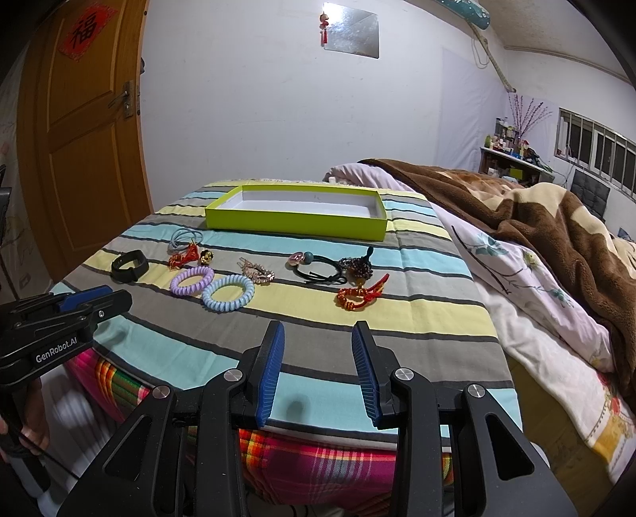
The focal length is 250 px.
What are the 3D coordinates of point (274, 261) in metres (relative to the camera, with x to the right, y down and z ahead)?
(-0.050, -0.007, 0.289)

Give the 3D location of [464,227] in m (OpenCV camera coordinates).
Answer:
(0.340, -0.091, 0.483)

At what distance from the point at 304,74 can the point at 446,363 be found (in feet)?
5.040

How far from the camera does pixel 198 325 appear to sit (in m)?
0.196

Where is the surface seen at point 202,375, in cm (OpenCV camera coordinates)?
(-8.3, 7.9, 15.3)

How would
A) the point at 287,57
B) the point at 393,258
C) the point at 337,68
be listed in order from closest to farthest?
the point at 393,258 < the point at 287,57 < the point at 337,68

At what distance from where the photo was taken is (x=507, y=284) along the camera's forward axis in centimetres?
38.2

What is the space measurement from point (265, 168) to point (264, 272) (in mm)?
1271

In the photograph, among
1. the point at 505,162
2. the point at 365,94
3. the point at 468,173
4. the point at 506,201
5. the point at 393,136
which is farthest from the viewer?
the point at 505,162

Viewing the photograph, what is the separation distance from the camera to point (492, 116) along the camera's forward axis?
162.7cm

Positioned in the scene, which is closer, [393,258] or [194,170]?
[393,258]

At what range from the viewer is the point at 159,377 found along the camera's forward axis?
14.3cm

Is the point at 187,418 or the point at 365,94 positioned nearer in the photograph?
the point at 187,418

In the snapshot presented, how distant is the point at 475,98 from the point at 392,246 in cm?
233.8

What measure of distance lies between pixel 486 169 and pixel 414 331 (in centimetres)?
253.6

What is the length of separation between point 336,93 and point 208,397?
1612 mm

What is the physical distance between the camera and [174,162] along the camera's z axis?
1.146 metres

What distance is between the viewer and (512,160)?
1.591m

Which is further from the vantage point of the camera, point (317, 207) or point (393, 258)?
point (317, 207)

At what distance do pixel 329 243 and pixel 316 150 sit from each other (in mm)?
1273

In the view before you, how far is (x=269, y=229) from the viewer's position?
1.147ft

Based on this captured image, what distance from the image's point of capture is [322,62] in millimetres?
1084

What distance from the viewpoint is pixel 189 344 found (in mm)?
176
